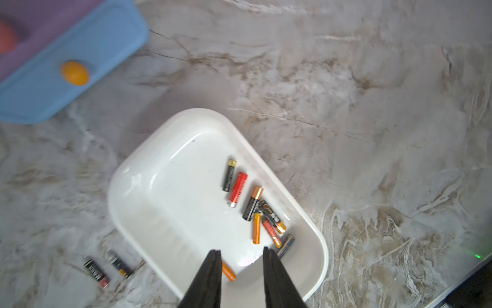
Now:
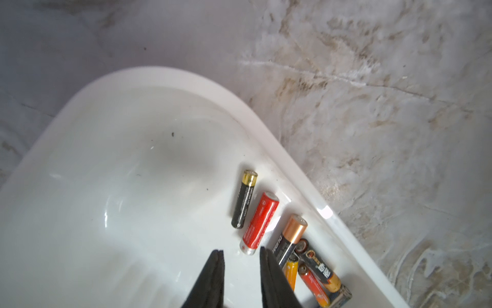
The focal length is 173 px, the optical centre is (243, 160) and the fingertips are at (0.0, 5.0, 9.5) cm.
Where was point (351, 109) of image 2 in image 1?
[281, 130]
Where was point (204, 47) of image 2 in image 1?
[211, 101]
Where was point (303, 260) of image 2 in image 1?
[262, 211]
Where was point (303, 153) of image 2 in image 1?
[260, 151]
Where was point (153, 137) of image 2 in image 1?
[183, 142]
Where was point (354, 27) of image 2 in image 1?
[277, 95]
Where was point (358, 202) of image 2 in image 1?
[291, 179]
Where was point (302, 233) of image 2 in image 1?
[261, 193]
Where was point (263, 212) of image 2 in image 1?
[239, 180]
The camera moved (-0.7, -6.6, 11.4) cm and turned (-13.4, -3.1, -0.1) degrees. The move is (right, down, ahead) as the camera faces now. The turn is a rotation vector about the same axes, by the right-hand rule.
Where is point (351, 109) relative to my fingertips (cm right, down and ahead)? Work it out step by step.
Same point in image 1: (281, 130)
Lens distortion: small
With the camera's turn undone = (281, 130) rotated by (13.4, 3.1, 0.1) degrees = (294, 85)
Parallax in x = 294 - 351 = -57 px
Pixels from centre = 294 - 243 = 51 px
Depth = (focal length · move right - pixels from centre · move ahead) / parallax = (173 · (-0.7) - 51 · 11.4) / (-57) = (-121.1 - 581.4) / (-57) = -702.5 / (-57) = 12.3 cm
Right of the camera ≈ 7.7 cm
Down from the camera ≈ -3.4 cm
From the fingertips = (right, down, depth) - fingertips = (7.7, -3.4, 12.3) - (0.0, 5.0, 9.5) = (7.7, -8.4, 2.8) cm
Between the fingers? no
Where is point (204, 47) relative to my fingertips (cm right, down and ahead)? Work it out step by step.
Same point in image 1: (211, 101)
Lens distortion: small
With the camera's turn undone = (211, 101) rotated by (13.4, 3.1, 0.1) degrees = (218, 52)
Parallax in x = 218 - 204 = 14 px
Pixels from centre = 218 - 243 = -25 px
Depth = (focal length · move right - pixels from centre · move ahead) / parallax = (173 · (-0.7) - (-25) · 11.4) / 14 = (-121.1 - (-285)) / 14 = 163.9 / 14 = 11.7 cm
Right of the camera ≈ -2.6 cm
Down from the camera ≈ -7.2 cm
From the fingertips = (right, down, depth) - fingertips = (-2.6, -7.2, 11.7) - (0.0, 5.0, 9.5) = (-2.6, -12.2, 2.2) cm
Between the fingers? no
